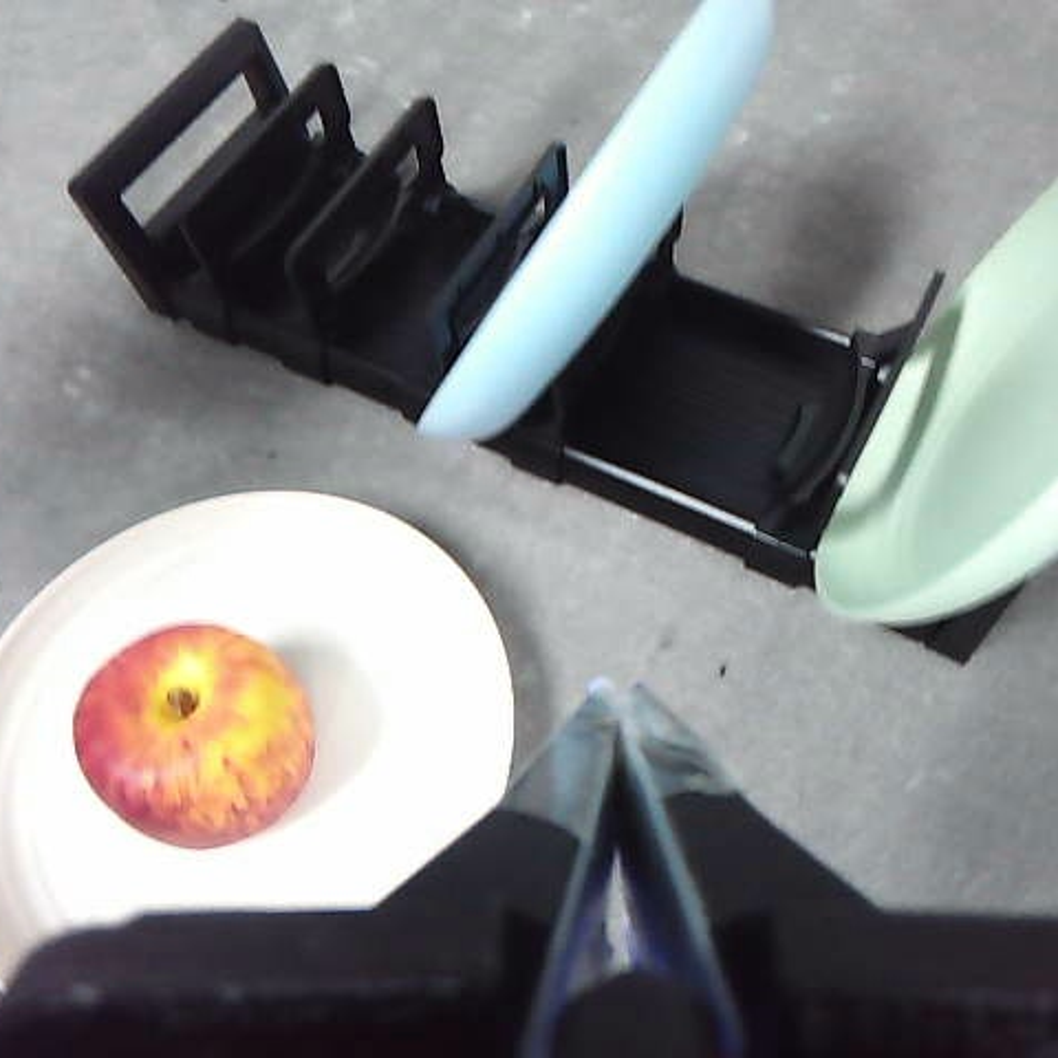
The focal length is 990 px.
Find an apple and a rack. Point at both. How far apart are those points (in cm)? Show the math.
Apple: at (195, 732), depth ≈ 30.5 cm
Rack: at (668, 417), depth ≈ 43.0 cm
Gap in the image plane ≈ 18.7 cm
Depth gap = 43.0 - 30.5 = 12.5 cm
Total distance = √(gap in the image plane² + depth gap²) = √(18.7² + 12.5²) = 22.5 cm
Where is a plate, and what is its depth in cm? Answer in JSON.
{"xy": [402, 640], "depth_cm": 38.0}
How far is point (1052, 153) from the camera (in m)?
0.50
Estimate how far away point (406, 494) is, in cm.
42.3
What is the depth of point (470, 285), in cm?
36.7
